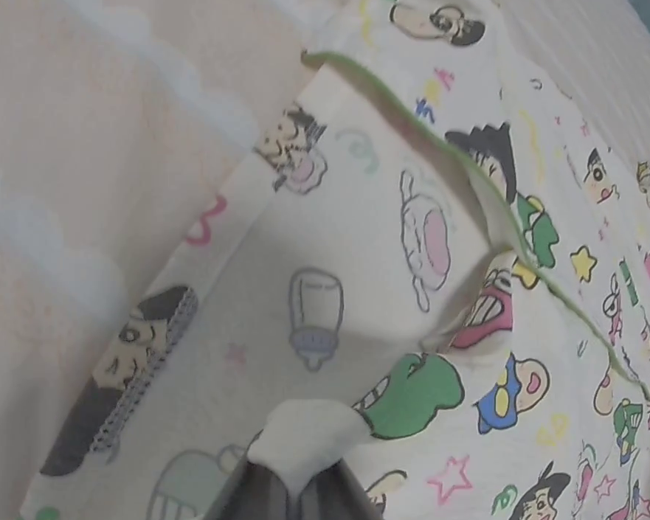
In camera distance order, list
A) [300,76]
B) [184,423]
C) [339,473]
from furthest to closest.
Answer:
[300,76] → [184,423] → [339,473]

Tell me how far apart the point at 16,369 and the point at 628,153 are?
546 mm

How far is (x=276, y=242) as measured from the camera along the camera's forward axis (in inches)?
5.18

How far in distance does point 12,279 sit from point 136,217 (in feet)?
0.14

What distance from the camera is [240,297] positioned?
12.3 centimetres

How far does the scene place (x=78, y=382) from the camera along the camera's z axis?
3.86 inches

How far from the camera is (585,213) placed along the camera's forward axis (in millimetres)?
217

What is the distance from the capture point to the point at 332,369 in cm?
13.2

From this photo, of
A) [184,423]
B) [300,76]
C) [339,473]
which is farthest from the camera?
[300,76]

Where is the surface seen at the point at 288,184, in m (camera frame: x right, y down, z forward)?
(-0.014, -0.028, 0.139)

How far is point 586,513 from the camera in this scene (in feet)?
0.69

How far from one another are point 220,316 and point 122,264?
0.116ft

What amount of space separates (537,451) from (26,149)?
10.14 inches

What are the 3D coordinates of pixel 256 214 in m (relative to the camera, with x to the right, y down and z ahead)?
(-0.024, -0.016, 0.131)

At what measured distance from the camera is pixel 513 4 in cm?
29.4

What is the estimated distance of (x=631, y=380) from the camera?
0.878 feet

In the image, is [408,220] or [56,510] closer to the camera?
[56,510]

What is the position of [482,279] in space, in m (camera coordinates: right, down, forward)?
(0.076, 0.010, 0.179)

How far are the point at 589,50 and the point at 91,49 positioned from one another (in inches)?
20.89

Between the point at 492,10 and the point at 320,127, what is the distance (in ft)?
0.45

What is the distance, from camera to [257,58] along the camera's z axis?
0.15 m

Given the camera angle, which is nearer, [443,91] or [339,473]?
[339,473]

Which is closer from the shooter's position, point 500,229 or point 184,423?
point 184,423
